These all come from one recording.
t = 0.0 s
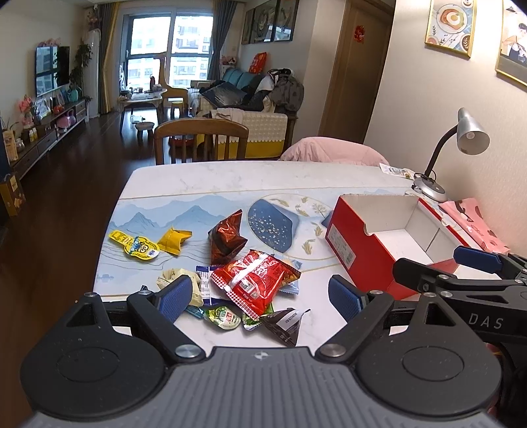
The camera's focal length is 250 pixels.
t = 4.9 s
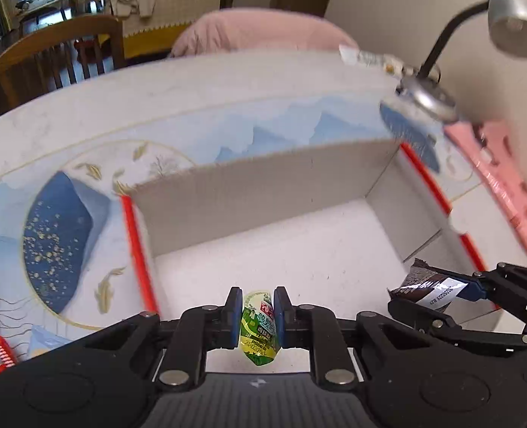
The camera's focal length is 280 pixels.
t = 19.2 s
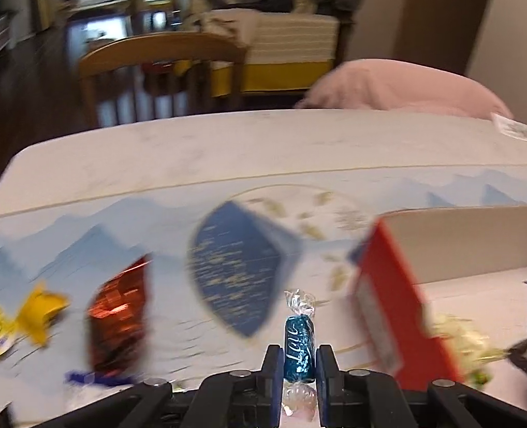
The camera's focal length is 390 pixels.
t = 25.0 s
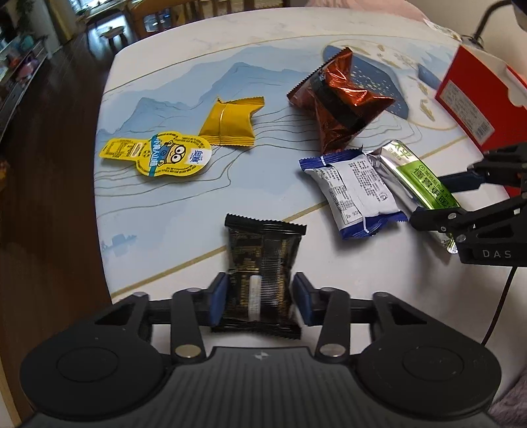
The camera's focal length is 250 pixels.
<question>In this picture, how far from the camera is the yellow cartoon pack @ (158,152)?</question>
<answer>21 cm.</answer>
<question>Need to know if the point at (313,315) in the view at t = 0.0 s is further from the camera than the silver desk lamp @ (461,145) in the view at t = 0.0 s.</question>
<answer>No.</answer>
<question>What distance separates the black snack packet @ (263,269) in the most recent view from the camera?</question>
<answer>15 cm.</answer>
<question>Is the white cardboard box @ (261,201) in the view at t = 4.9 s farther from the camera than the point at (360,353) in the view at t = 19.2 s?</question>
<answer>No.</answer>
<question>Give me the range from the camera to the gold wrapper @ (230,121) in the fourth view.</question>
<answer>21 cm.</answer>
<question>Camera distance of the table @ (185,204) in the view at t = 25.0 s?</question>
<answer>19 cm.</answer>
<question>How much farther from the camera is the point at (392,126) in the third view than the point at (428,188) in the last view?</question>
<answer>49 cm.</answer>
